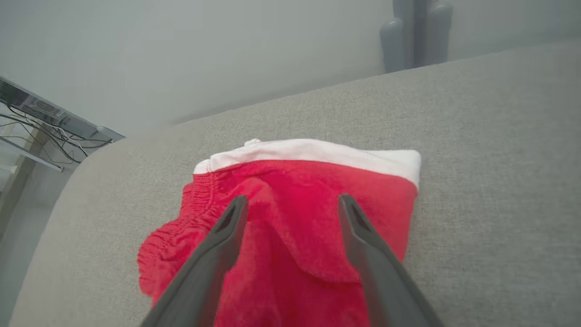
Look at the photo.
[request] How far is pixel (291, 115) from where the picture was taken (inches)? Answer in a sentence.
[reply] That's 10.1 in.
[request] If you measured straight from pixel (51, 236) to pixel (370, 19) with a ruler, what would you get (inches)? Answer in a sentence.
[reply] I get 25.0 in.
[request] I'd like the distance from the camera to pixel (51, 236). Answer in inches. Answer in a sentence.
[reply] That's 13.5 in.
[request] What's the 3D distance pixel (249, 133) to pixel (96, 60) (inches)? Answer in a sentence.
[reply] They're about 20.3 in apart.
